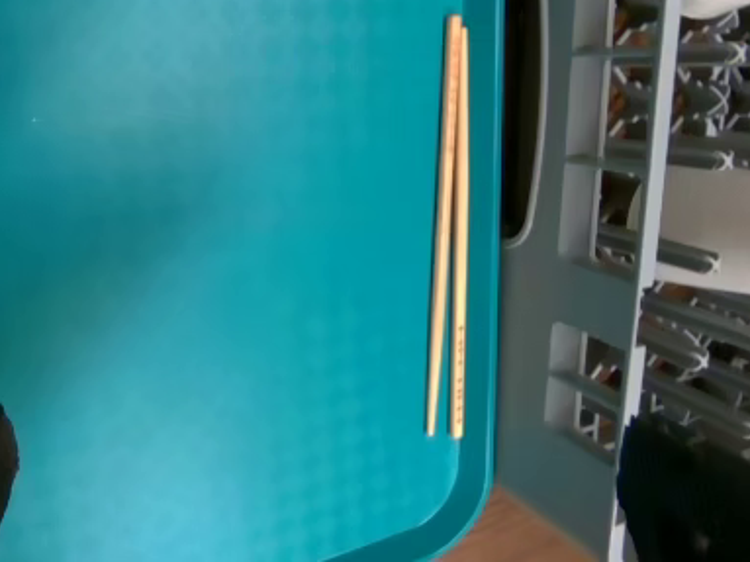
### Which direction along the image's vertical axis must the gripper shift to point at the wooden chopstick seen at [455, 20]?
Up

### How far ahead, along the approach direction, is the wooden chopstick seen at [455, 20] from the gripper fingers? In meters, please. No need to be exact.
Roughly 0.27 m

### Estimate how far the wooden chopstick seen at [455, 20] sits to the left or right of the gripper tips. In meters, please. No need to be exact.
Right by 0.07 m

